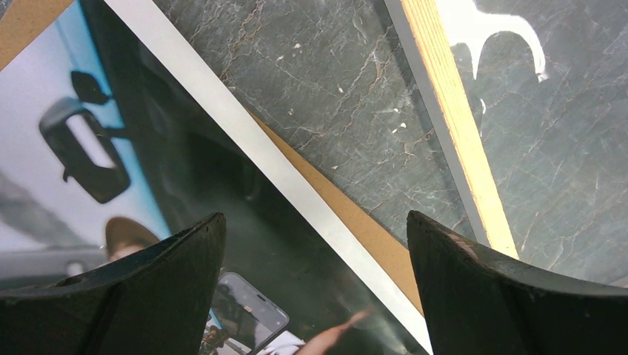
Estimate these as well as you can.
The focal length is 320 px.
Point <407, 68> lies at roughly 17.7 cm from the camera.
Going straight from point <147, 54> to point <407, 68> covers 13.4 cm.
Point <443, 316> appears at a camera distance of 10.5 cm.
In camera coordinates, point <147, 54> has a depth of 15.5 cm.
